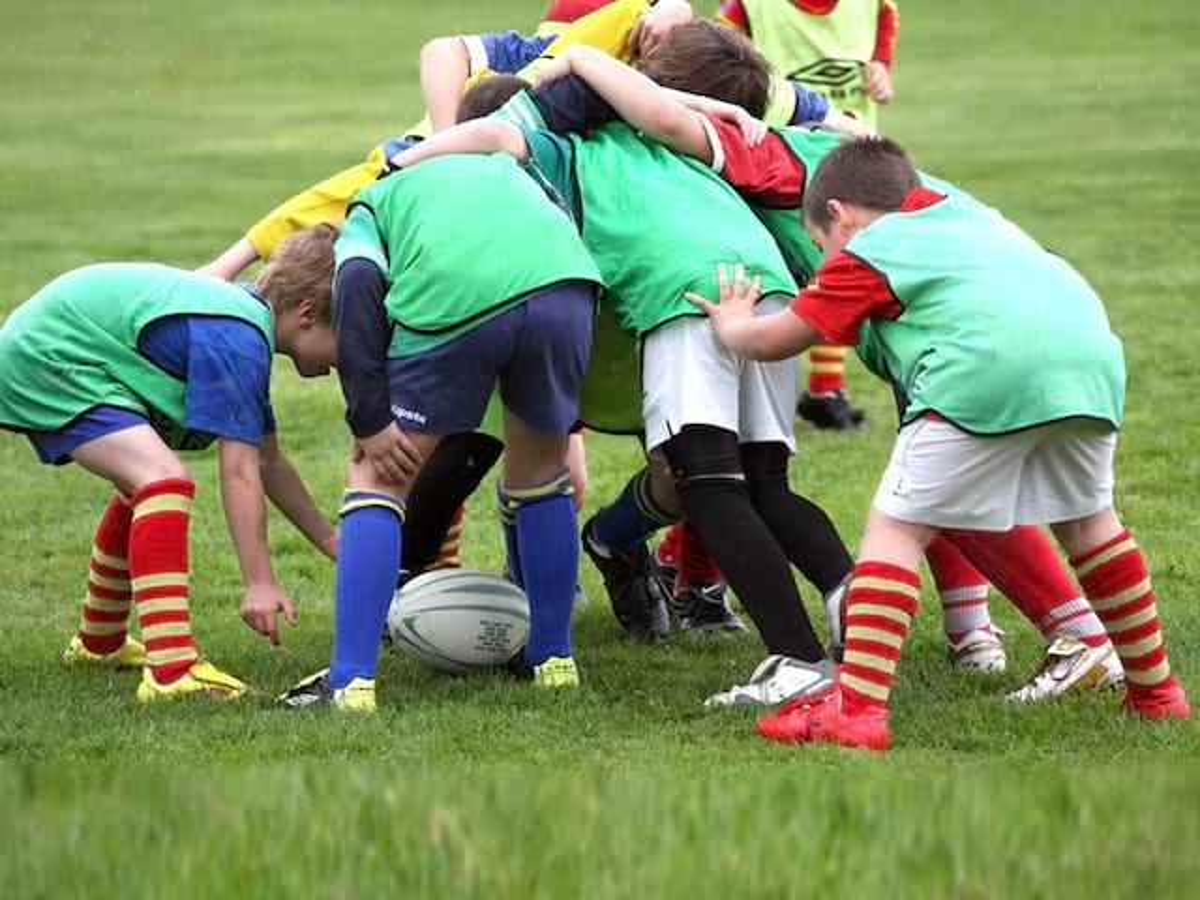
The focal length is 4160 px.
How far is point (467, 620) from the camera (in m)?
11.391
